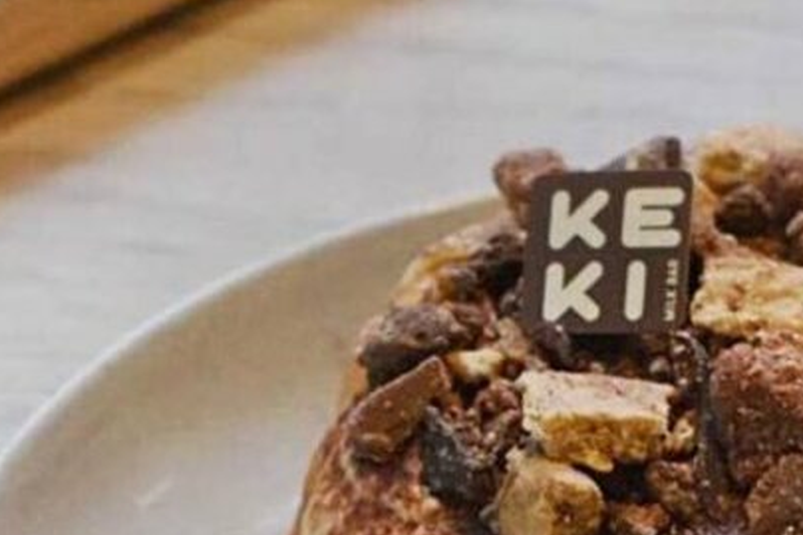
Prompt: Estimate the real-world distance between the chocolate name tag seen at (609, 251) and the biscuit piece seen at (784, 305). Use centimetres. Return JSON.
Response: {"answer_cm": 2.4}

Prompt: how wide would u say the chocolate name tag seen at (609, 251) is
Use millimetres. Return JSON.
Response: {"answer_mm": 25}

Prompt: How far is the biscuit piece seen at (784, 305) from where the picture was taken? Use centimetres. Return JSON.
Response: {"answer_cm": 47.1}

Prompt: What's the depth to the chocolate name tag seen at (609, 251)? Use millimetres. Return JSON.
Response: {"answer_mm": 477}

